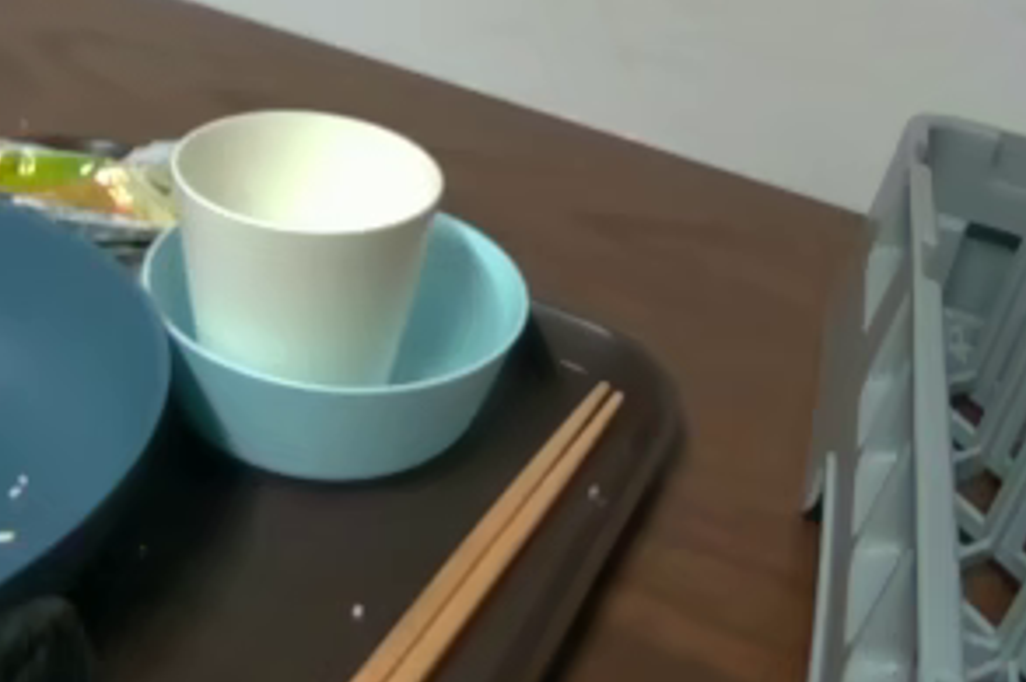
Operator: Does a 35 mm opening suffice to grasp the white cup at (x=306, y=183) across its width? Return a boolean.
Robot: False
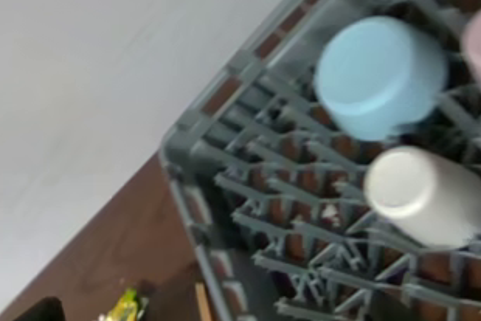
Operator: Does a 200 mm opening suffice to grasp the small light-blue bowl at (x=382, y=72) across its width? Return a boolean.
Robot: True
